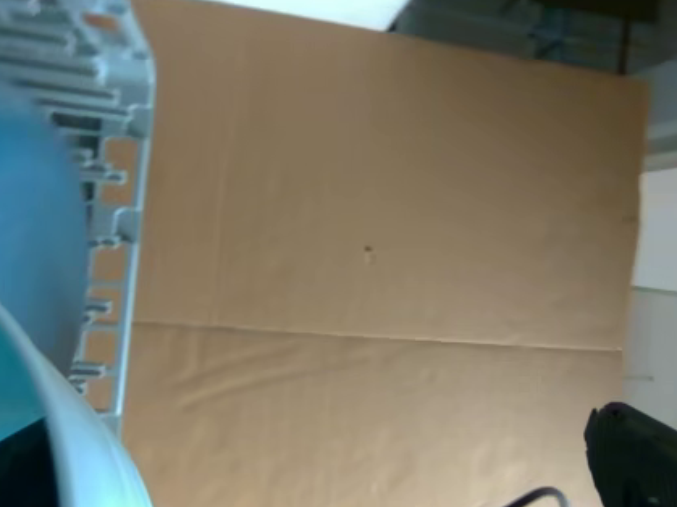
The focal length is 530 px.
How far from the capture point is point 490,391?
2.402ft

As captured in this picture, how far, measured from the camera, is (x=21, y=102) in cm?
19.8

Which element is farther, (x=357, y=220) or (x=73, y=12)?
(x=357, y=220)

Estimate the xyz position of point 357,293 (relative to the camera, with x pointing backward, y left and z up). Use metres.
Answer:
(-0.696, -0.026, -0.052)

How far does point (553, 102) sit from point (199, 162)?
1.632 feet

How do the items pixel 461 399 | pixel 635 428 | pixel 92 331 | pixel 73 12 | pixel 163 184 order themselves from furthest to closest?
pixel 461 399, pixel 163 184, pixel 92 331, pixel 73 12, pixel 635 428

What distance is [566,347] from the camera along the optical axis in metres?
0.75

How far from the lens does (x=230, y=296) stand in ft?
2.19

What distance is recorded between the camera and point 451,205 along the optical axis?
2.351 ft

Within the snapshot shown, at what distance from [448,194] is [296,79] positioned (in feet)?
0.83

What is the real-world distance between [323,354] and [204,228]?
0.22m

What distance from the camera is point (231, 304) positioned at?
669 mm

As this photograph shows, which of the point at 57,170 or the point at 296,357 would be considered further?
the point at 296,357

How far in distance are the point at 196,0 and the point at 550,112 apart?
0.50m

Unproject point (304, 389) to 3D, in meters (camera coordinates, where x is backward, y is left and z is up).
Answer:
(-0.687, 0.044, -0.178)

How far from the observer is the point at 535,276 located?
740mm

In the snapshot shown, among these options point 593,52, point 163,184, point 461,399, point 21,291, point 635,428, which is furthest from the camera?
point 593,52

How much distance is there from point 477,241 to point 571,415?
292mm

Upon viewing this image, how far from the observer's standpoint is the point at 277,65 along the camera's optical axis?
2.208 ft

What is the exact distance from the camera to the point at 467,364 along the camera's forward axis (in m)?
0.72

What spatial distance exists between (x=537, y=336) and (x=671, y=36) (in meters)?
0.54

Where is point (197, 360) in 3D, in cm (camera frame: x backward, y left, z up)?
(-66.3, 17.7, -13.5)

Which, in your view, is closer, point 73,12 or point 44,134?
point 44,134
